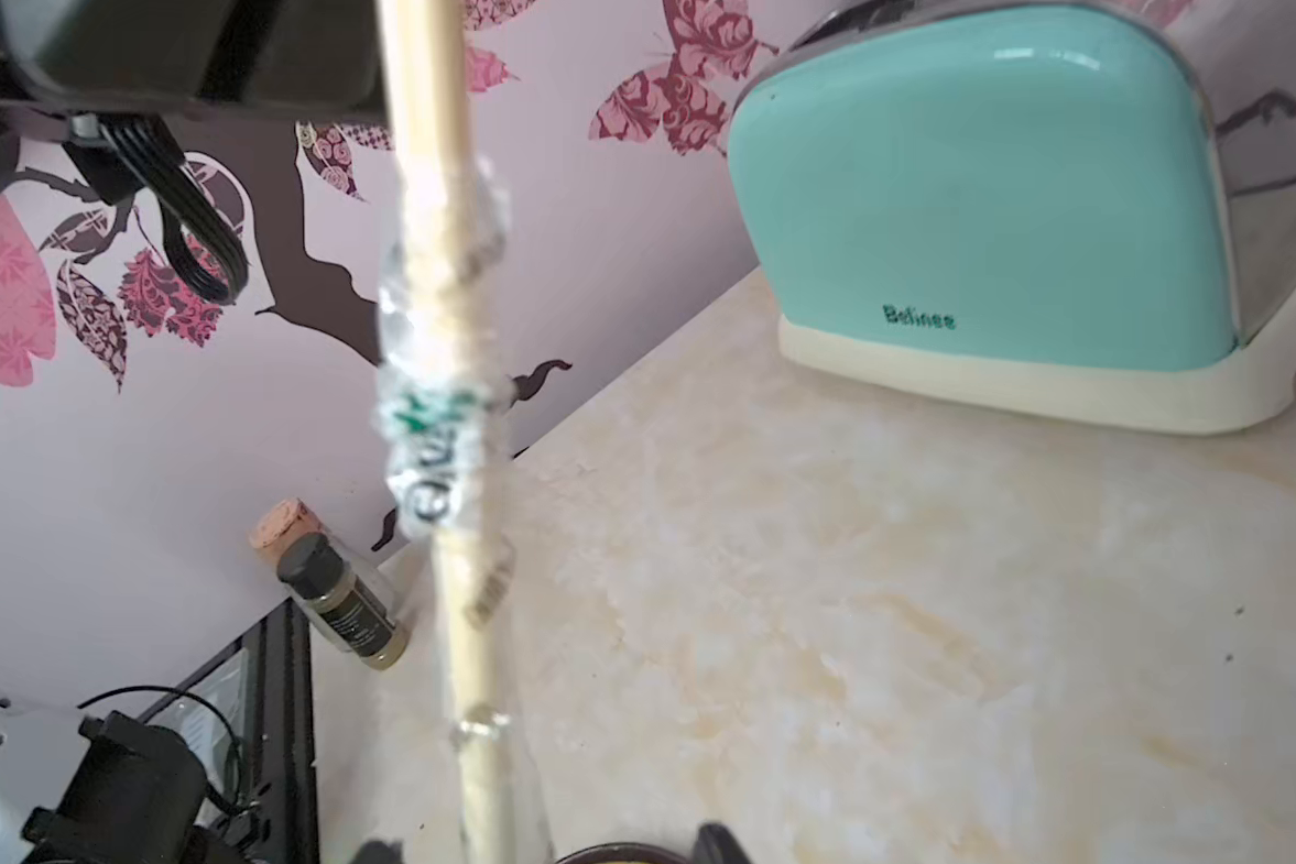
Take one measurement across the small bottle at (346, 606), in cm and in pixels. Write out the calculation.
Actual span ≈ 11.2 cm
Edge pixels: (291, 545), (395, 660)
Span in pixels = sqrt((395 - 291)^2 + (660 - 545)^2) = 155 px
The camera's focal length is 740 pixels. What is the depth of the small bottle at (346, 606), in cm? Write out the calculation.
Distance from the camera = focal length * actual span / span in pixels = 740 * 11.2 / 155 = 53.5 cm
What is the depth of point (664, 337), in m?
0.736
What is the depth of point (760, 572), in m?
0.425
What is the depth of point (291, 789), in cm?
50.6
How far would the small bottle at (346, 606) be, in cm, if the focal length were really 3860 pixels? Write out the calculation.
Distance from the camera = focal length * actual span / span in pixels = 3860 * 11.2 / 155 = 278.9 cm
